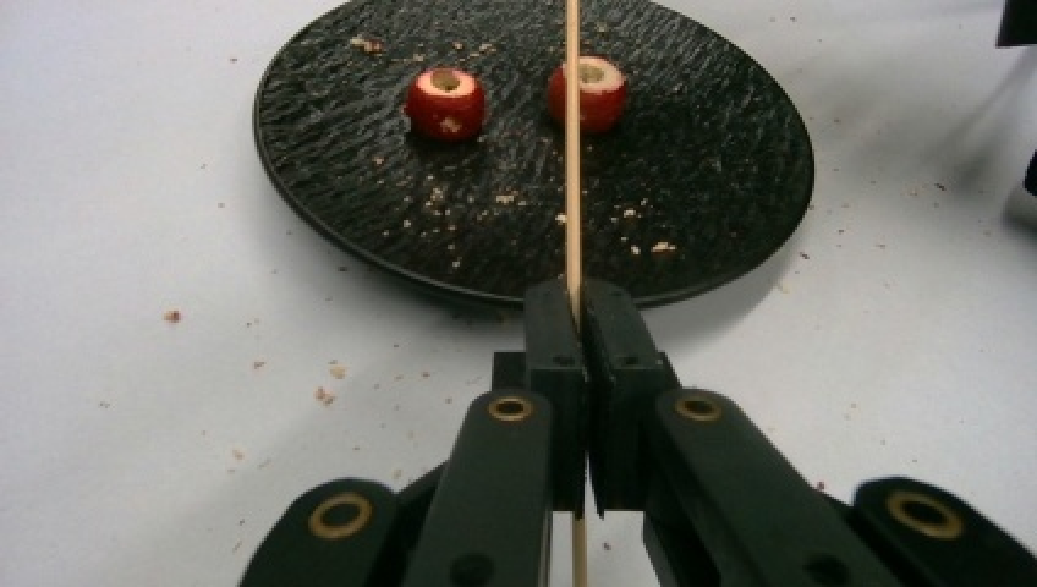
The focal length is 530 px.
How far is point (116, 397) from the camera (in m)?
0.140
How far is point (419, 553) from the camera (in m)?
0.049
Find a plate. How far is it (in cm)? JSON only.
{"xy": [686, 184], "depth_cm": 19.6}
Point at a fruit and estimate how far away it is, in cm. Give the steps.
Pixel: (443, 103)
Edge pixels: (407, 105), (485, 105)
Apparent size = 485 - 407 = 78 px
Physical size ≈ 2.9 cm
Depth = focal length · physical size / apparent size = 530 · 2.9 / 78 = 19.7 cm
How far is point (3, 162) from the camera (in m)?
0.190
